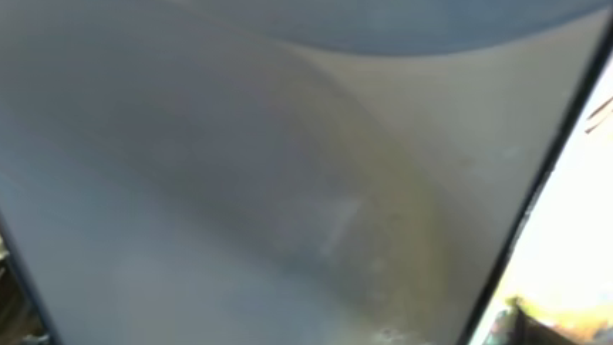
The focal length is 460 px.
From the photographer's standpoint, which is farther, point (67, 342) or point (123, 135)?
point (67, 342)

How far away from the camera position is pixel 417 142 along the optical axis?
0.225ft

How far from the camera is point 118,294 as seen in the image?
0.081 m

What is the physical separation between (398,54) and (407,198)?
23 millimetres

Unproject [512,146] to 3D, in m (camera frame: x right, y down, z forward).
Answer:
(0.030, -0.004, 0.069)

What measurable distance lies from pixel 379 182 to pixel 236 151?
2.2cm

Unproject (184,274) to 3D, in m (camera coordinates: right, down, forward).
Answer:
(-0.022, 0.018, 0.080)

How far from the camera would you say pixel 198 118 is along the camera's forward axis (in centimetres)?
6.4

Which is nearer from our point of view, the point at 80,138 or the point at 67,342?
the point at 80,138

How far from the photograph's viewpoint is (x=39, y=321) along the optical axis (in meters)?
0.078

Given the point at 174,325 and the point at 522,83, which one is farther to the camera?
the point at 174,325

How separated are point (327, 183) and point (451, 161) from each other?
0.019 metres

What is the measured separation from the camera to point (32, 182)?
6.8cm

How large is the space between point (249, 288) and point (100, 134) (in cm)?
3.8

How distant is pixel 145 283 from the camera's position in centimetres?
8.0

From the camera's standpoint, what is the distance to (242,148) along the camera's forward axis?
67mm

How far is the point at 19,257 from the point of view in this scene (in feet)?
0.247

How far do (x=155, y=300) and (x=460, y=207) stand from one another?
0.181ft

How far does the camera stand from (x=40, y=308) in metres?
0.080

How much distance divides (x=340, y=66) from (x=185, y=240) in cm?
3.8

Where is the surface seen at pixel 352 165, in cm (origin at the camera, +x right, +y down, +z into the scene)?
(0.7, -0.1, 7.0)
